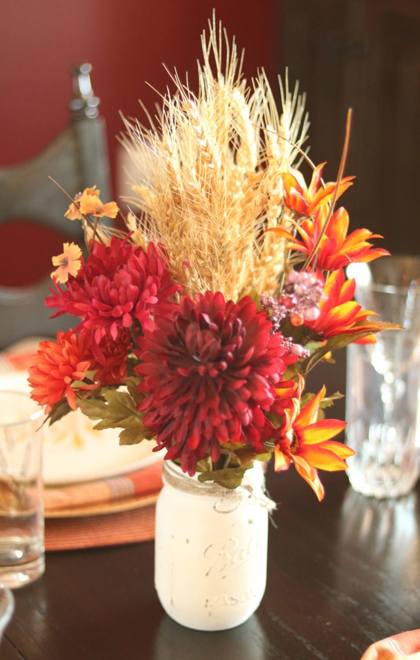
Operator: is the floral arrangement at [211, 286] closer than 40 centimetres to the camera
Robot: No
